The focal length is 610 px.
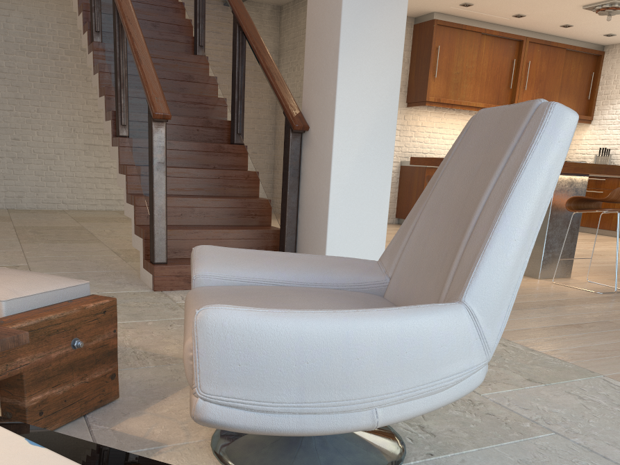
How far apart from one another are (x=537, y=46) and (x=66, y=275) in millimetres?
7991

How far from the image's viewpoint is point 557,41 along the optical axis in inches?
383

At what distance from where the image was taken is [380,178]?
3.96m

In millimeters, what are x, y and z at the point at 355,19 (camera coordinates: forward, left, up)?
(3742, -256, 1199)

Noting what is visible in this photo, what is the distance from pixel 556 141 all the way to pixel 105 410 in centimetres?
153

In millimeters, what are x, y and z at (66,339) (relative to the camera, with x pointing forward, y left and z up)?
(1757, 722, -312)

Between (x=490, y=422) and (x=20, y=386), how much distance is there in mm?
1485

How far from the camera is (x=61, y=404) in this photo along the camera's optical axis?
175cm

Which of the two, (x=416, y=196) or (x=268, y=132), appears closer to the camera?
(x=268, y=132)

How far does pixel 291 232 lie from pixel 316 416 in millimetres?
2976

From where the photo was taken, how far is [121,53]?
4497 mm

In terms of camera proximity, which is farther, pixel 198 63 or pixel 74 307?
pixel 198 63

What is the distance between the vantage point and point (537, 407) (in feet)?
7.09

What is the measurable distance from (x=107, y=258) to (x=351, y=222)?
209 cm

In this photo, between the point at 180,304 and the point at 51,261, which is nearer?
the point at 180,304

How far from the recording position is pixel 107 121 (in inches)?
192

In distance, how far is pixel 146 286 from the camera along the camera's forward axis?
3.85 meters

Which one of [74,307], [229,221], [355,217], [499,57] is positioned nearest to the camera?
[74,307]

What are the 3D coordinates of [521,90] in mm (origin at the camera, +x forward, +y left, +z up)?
(9485, -3105, 2047)

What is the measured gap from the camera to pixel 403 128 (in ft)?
30.1

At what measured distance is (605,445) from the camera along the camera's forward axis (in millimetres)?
1864

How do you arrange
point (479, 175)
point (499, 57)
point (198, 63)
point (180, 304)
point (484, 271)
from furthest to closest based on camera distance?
point (499, 57) → point (198, 63) → point (180, 304) → point (479, 175) → point (484, 271)

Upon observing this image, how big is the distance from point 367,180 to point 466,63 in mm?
5747
